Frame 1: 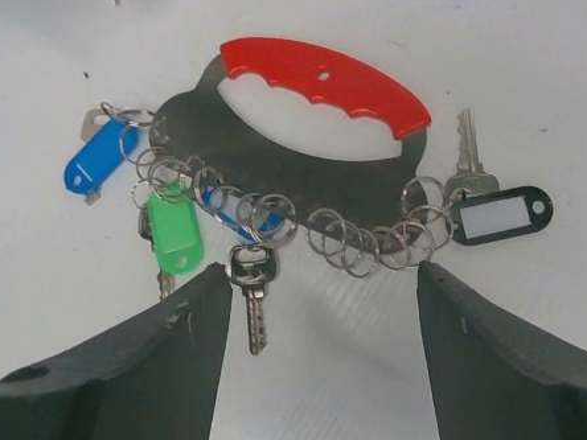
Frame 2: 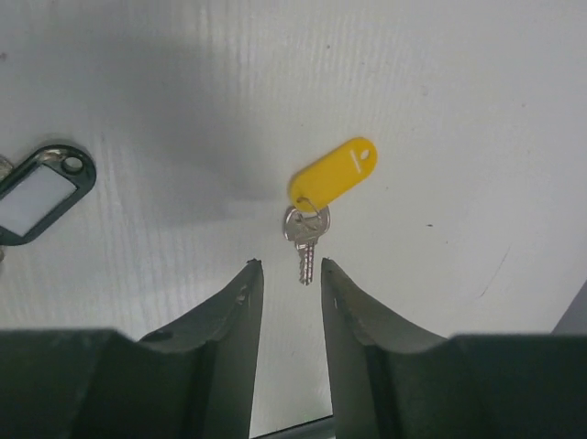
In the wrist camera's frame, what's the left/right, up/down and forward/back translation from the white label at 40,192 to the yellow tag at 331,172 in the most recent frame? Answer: Right: 11 centimeters, up: 1 centimeter, forward: 4 centimeters
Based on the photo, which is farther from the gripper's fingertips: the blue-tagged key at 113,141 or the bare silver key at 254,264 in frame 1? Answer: The blue-tagged key
